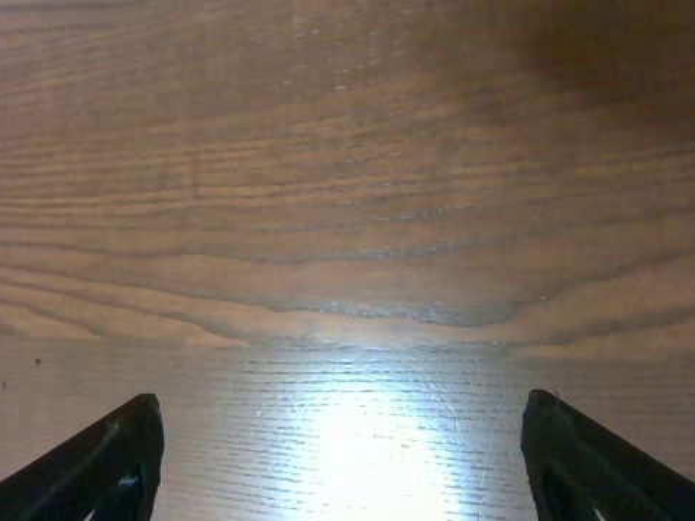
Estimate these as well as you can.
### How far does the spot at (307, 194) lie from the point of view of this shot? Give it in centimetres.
24.6

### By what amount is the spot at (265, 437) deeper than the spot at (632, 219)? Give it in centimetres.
6.1

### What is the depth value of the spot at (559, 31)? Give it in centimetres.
20.6

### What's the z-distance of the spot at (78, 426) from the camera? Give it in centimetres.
30.6

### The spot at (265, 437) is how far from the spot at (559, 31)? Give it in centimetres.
25.2

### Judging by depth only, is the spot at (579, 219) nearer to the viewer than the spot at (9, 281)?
yes

